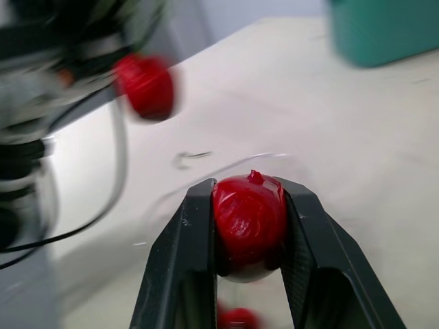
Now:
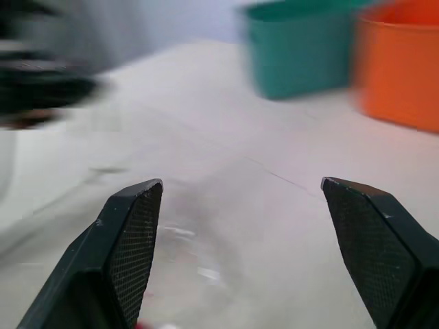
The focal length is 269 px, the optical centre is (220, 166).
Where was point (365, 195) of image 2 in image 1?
on the gripper
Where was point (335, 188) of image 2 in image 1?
on the gripper
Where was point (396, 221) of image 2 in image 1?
on the gripper
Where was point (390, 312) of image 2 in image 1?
on the gripper
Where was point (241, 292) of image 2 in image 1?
hidden
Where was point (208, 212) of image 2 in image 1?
[318, 194]
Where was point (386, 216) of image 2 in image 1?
on the gripper
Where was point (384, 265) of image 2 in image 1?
on the gripper
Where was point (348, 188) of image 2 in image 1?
on the gripper
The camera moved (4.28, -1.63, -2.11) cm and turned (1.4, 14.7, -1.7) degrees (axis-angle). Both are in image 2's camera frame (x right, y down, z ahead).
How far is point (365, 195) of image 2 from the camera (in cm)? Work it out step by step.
Same point in image 1: it moves with the camera, so can't triangulate
Estimated depth ≈ 7.4 cm
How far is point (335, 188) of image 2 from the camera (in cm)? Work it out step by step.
Same point in image 1: it moves with the camera, so can't triangulate
Estimated depth ≈ 9.2 cm
